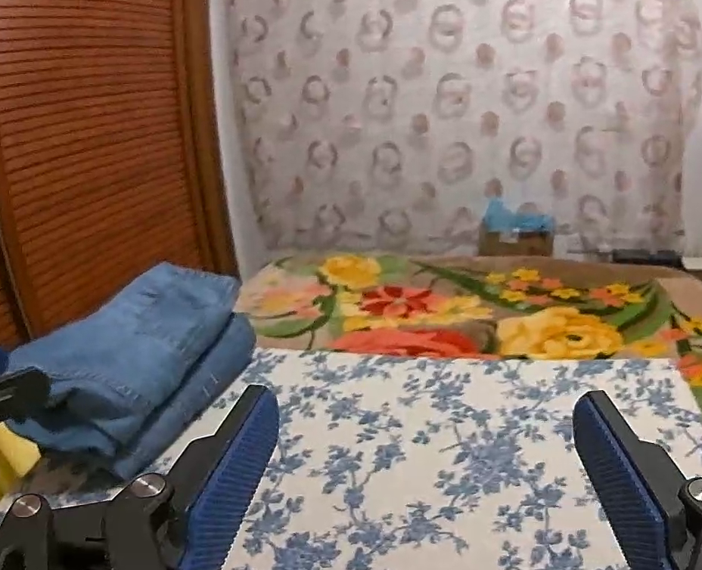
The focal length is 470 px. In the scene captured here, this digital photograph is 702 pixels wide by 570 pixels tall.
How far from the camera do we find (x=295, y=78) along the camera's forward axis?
212.0 centimetres

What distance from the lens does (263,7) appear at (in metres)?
2.020

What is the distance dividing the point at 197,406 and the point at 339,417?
154 mm

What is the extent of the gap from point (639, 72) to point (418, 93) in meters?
1.033

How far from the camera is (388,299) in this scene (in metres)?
1.346

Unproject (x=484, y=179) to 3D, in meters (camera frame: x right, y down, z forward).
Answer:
(0.616, -0.494, 2.068)

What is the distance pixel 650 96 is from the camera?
162.6 cm

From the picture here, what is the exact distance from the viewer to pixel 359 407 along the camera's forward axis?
1.592 ft

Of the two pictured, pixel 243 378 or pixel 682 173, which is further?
pixel 682 173

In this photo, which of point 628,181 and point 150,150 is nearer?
point 150,150

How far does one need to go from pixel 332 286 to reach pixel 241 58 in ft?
4.778

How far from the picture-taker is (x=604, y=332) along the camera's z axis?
1015 mm

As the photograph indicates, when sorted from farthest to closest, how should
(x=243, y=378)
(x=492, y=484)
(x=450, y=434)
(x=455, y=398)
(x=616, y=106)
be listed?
(x=616, y=106) > (x=243, y=378) > (x=455, y=398) > (x=450, y=434) > (x=492, y=484)

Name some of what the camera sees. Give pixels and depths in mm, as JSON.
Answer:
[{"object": "pants", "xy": [135, 350], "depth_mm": 442}]

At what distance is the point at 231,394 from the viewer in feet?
1.698

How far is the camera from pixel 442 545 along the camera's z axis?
31.2 cm

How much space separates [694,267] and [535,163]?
0.929m

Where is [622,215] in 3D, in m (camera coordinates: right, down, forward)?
(1.252, -0.320, 1.882)
